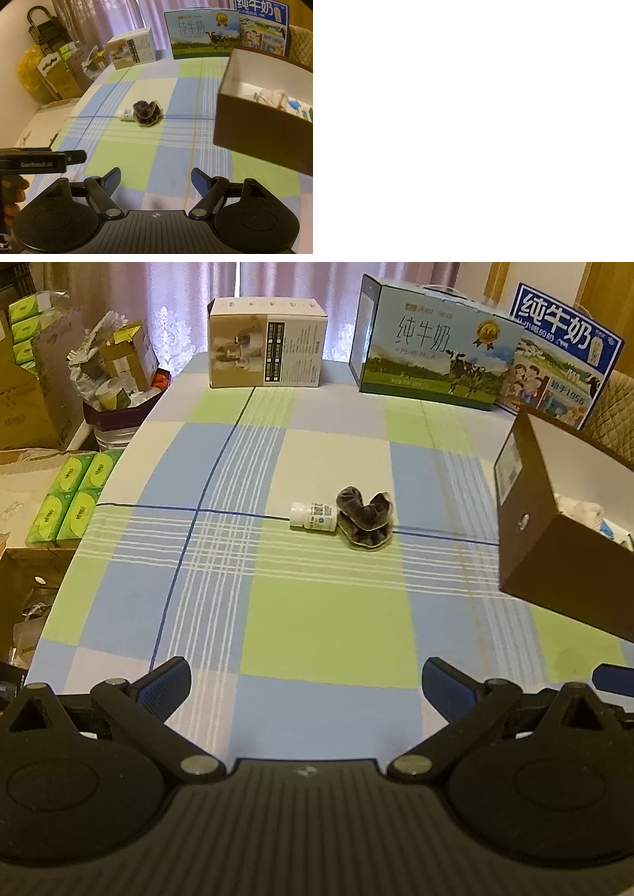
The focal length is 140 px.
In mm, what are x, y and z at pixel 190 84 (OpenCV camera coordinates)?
(100, -145, 397)

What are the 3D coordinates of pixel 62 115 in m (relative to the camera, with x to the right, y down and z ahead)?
(-0.763, -0.159, 1.009)

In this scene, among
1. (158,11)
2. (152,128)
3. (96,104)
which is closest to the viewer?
(152,128)

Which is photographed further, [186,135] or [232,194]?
[186,135]

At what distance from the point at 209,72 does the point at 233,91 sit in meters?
0.122

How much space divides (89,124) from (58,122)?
798mm

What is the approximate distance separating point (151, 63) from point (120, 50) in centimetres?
13.9

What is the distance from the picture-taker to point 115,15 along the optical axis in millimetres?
1088

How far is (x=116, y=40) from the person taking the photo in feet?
1.561

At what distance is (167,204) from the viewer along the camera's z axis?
0.712 feet

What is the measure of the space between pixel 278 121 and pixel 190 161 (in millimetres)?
164

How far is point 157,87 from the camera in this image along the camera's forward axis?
16.75 inches

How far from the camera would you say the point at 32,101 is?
1.166 metres

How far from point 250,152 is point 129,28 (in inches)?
62.39

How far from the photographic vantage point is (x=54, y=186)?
0.225ft

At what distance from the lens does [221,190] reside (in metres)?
0.075

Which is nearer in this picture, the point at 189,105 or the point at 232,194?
the point at 232,194

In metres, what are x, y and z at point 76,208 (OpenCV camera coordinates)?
(-0.037, 0.034, 0.054)

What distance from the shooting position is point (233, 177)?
217 mm

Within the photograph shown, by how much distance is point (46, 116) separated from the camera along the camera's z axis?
109.5cm

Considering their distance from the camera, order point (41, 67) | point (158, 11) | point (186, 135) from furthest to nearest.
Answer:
point (158, 11)
point (41, 67)
point (186, 135)

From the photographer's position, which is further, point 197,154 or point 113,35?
point 113,35

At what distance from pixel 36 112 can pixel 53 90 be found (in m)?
0.435
